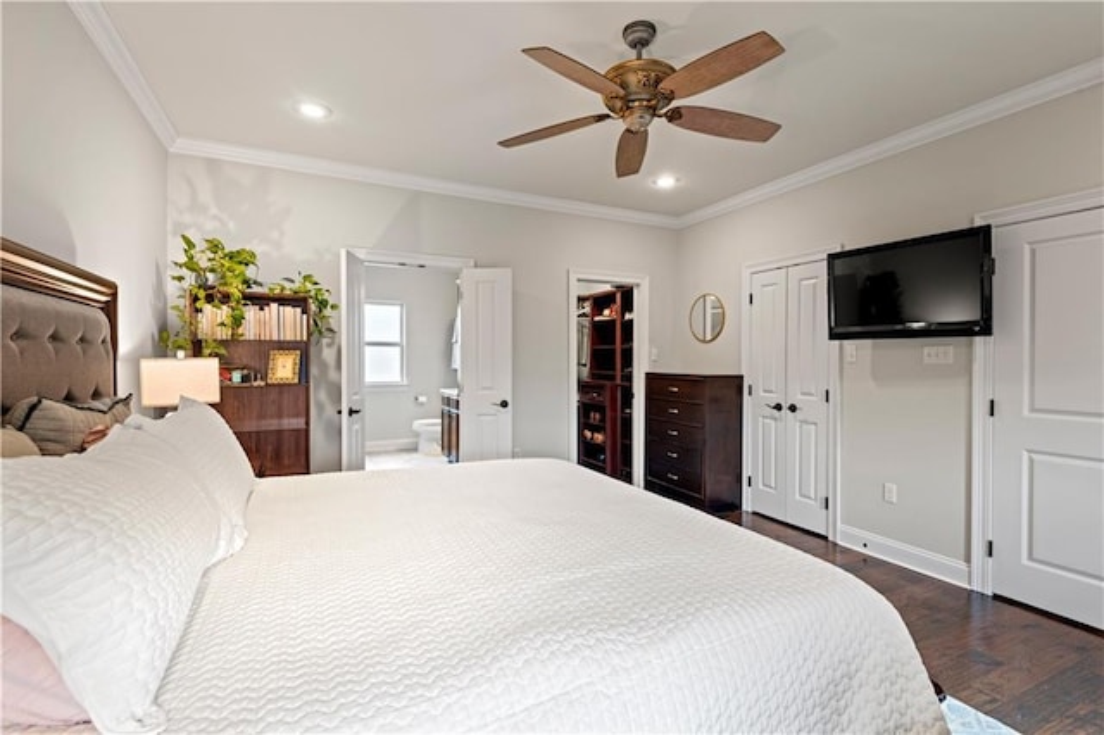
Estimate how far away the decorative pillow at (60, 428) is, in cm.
141.6
